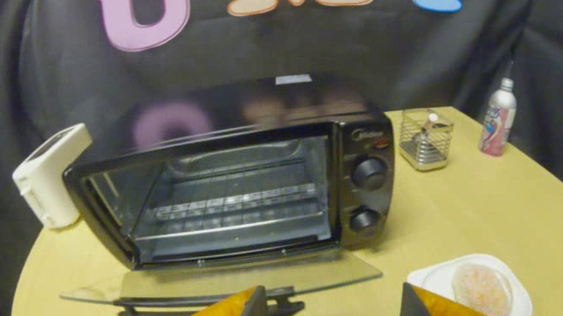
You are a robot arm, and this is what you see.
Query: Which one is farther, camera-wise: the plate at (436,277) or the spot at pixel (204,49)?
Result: spot at pixel (204,49)
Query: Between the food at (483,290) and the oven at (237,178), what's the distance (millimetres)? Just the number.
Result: 376
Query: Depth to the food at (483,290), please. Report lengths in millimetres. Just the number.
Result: 191
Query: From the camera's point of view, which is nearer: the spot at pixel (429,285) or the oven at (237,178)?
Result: spot at pixel (429,285)
